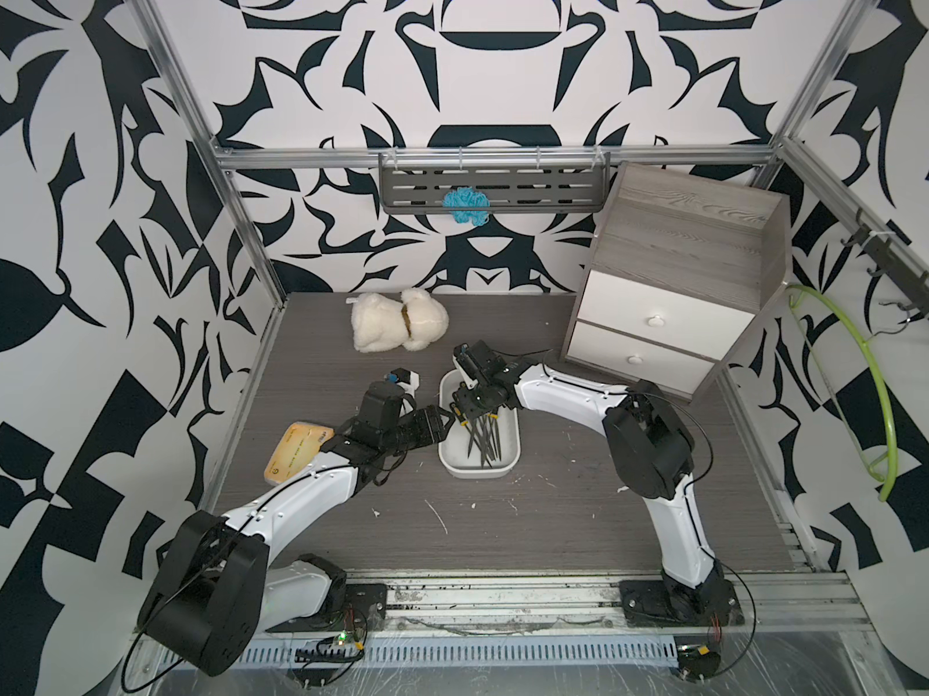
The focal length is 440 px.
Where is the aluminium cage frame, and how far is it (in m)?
(223, 158), 0.926 m
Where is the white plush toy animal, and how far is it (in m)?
(380, 323), 1.010 m
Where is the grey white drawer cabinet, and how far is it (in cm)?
(678, 271), 83.2 cm
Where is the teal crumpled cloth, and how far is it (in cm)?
(461, 196), 92.3 cm
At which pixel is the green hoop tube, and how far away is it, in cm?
(796, 287), 87.3 cm
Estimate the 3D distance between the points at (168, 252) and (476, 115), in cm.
65.0
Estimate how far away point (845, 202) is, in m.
0.758
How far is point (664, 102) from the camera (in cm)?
88.5
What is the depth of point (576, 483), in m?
0.897
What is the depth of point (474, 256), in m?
1.164
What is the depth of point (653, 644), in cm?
72.2
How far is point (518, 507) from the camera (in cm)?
86.5
